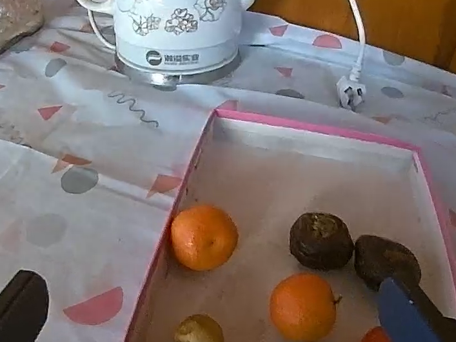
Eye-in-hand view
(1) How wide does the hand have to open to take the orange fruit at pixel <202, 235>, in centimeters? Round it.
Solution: My estimate is 4 centimeters.
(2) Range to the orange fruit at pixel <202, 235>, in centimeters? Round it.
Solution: Looks like 22 centimeters.
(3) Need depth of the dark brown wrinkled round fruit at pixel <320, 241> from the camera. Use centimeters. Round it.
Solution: Estimated at 23 centimeters.
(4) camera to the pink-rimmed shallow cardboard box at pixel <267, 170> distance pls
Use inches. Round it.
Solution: Maybe 12 inches.
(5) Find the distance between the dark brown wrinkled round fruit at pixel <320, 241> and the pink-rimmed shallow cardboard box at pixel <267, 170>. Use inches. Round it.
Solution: Roughly 4 inches.
